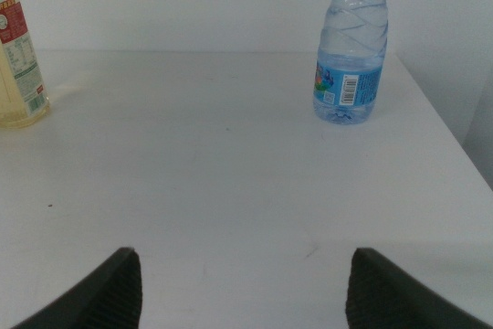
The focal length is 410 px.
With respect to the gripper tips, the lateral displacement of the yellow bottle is 8.8 inches to the left.
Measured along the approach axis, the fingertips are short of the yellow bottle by 12.2 inches.
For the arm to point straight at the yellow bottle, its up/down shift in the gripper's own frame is 0.9 inches up.
